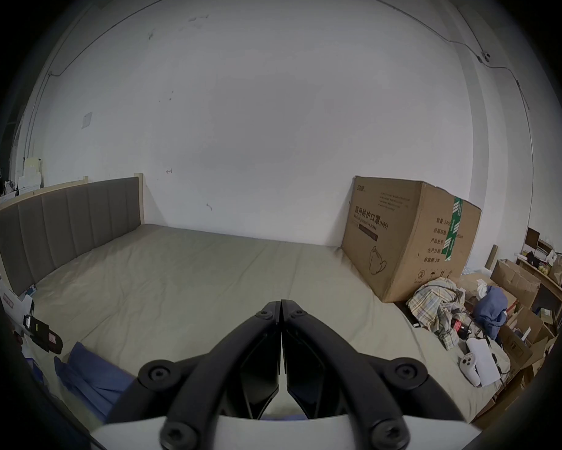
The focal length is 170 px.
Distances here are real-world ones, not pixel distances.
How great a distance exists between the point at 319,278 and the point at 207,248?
0.592 m

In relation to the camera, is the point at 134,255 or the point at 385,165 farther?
the point at 385,165

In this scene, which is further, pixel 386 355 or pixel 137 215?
pixel 137 215

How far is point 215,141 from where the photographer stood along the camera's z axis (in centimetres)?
98.5

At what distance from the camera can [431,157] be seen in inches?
38.21

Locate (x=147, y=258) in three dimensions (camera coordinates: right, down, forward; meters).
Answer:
(-0.635, 0.155, 0.657)

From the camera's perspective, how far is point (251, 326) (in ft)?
0.245

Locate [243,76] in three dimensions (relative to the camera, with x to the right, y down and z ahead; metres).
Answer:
(-0.252, -0.986, 0.860)

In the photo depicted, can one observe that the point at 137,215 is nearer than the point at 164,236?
No

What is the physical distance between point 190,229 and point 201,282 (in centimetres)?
63.0

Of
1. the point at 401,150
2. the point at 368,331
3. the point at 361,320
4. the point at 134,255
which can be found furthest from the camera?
the point at 401,150

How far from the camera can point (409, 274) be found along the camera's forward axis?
1.810 ft

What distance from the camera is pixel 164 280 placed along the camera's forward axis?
1.785 ft

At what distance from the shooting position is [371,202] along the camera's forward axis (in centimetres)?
83.0

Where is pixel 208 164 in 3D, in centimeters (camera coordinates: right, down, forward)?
(-47.0, -39.2, 102.4)

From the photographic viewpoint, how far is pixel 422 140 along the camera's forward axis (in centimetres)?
94.2

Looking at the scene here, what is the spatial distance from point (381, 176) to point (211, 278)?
1181 mm

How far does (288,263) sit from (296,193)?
1.520 feet

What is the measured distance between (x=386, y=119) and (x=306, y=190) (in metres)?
0.796

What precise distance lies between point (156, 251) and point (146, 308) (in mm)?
423

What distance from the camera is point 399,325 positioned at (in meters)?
0.450

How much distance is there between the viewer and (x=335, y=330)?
448 millimetres

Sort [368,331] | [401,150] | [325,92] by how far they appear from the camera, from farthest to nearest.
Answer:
[401,150] → [325,92] → [368,331]
